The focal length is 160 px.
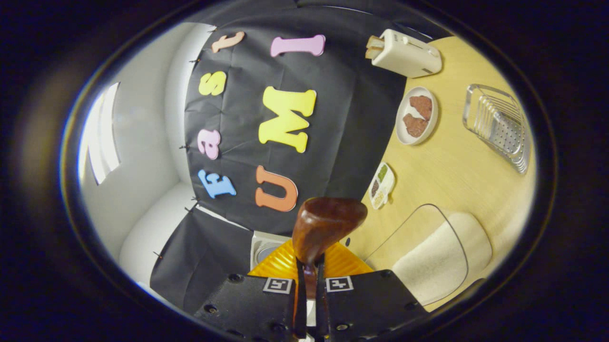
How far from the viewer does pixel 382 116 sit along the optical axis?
62.9cm

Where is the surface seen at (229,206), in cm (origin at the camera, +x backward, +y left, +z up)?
(-118.2, 67.6, -32.1)

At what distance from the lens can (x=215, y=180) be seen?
1.104 metres

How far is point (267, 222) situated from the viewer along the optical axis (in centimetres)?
116.5

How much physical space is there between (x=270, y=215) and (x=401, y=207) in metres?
0.961

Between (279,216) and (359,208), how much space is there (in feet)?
3.685

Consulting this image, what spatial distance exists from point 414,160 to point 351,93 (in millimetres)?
473

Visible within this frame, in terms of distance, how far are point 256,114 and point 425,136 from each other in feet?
2.743

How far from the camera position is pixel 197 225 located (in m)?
1.122

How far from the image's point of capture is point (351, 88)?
0.603 metres

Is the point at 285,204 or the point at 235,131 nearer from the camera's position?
the point at 235,131

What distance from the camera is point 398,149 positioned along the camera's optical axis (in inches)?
20.04

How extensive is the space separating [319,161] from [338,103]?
0.363 metres

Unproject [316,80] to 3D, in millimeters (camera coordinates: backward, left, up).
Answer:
(-624, -49, 527)

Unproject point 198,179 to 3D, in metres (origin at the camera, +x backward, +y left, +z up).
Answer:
(-1.150, 0.995, -0.061)

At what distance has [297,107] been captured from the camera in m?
0.723

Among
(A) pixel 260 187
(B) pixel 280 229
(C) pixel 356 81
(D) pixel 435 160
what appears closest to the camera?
(D) pixel 435 160

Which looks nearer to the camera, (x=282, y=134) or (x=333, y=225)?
(x=333, y=225)

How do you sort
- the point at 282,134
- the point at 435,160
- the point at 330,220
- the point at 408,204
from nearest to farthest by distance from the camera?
1. the point at 330,220
2. the point at 435,160
3. the point at 408,204
4. the point at 282,134

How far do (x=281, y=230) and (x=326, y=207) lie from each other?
1.228 metres

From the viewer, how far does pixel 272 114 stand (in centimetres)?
78.1

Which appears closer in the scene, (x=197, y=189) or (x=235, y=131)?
(x=235, y=131)

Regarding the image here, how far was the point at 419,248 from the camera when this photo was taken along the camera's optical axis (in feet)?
0.785
